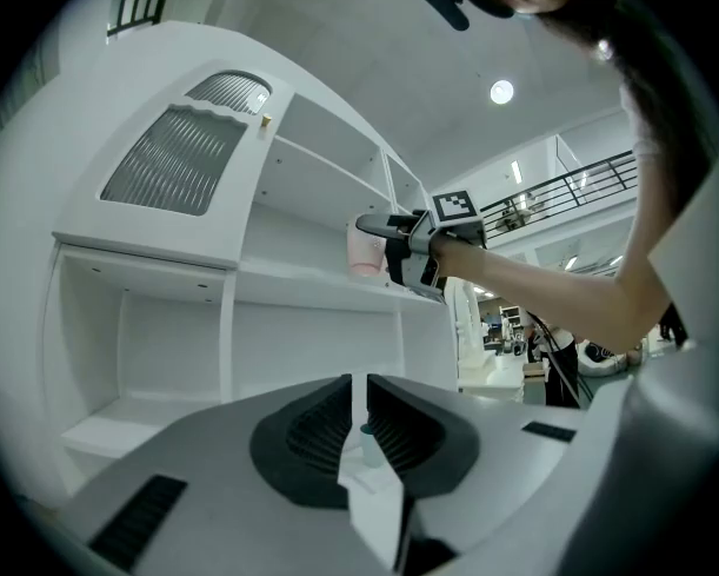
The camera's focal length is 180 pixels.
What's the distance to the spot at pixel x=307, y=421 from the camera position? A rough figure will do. 7 centimeters
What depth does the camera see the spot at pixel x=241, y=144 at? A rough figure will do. 23 centimeters
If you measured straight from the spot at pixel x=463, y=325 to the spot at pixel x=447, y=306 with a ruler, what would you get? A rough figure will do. 82 centimeters
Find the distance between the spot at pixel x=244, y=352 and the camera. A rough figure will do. 38 centimeters
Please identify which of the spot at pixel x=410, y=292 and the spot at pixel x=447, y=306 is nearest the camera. the spot at pixel x=410, y=292
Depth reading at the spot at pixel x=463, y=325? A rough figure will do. 129 centimeters
